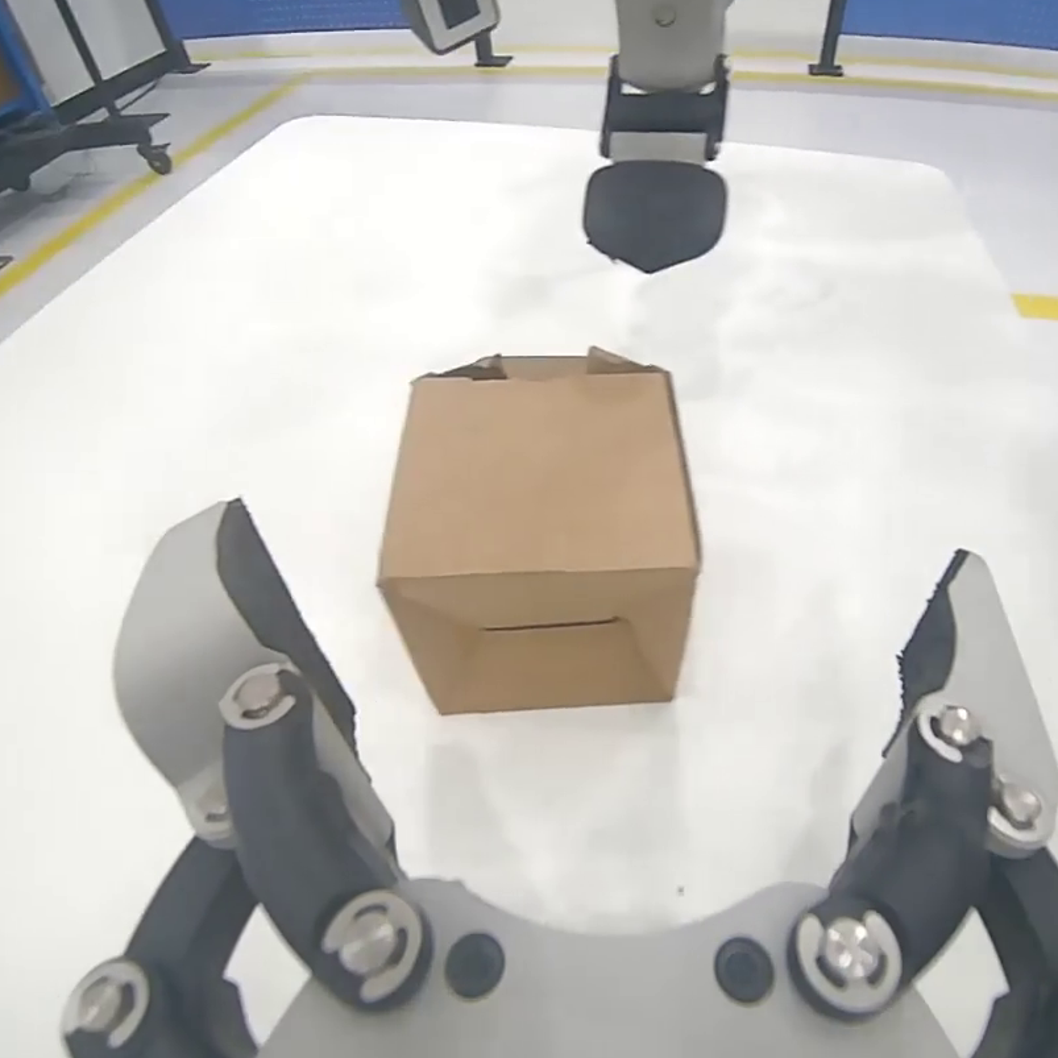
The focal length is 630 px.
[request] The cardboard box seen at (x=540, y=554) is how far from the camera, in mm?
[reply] approximately 158 mm
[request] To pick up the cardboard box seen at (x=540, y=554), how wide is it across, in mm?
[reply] approximately 80 mm
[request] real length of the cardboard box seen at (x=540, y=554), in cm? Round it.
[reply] approximately 12 cm
